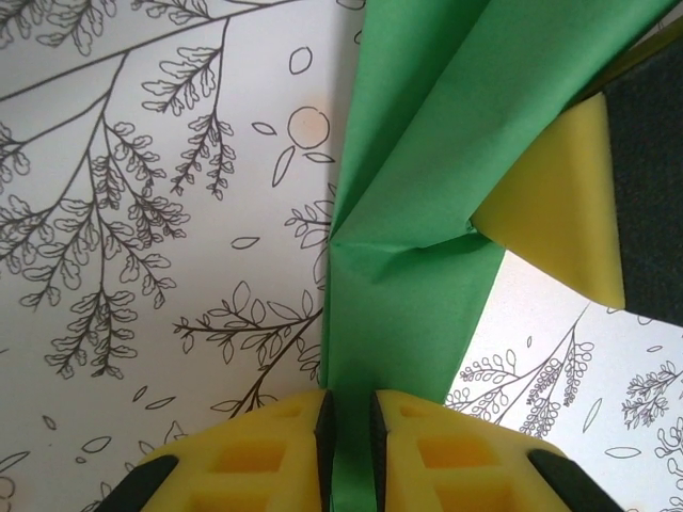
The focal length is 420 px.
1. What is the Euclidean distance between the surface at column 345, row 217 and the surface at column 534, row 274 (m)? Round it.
Around 0.05 m.
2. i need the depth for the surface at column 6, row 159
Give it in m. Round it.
0.07 m.
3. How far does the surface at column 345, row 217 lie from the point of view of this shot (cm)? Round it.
9 cm or so.
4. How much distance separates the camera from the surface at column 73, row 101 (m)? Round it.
Close to 0.08 m.
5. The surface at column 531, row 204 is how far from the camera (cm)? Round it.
Looks like 8 cm.
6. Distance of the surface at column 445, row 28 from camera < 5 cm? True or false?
false
